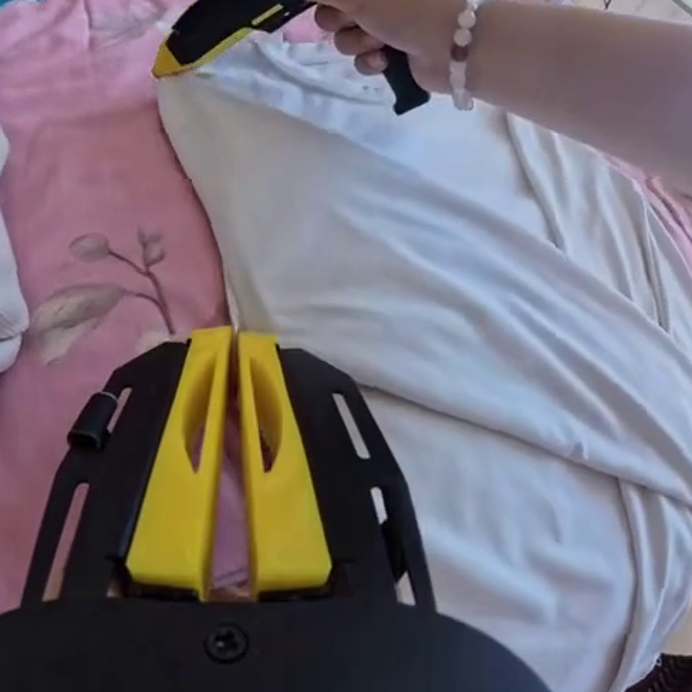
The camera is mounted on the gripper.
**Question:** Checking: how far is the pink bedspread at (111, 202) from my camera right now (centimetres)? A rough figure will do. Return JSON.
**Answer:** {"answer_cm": 19}

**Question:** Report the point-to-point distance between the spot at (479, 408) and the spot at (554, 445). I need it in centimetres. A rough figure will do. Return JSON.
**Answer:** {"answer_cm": 6}

